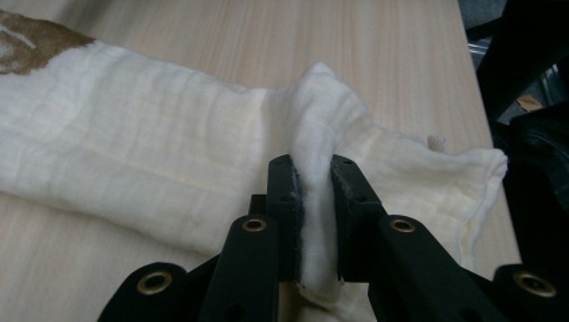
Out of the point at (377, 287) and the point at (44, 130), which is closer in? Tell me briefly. The point at (377, 287) is nearer the lens.
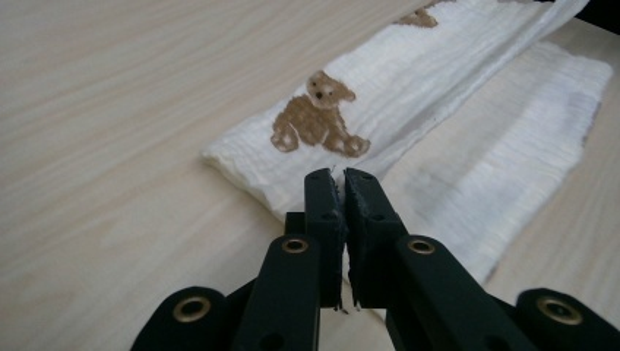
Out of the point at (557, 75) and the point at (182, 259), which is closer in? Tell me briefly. The point at (182, 259) is nearer the lens.
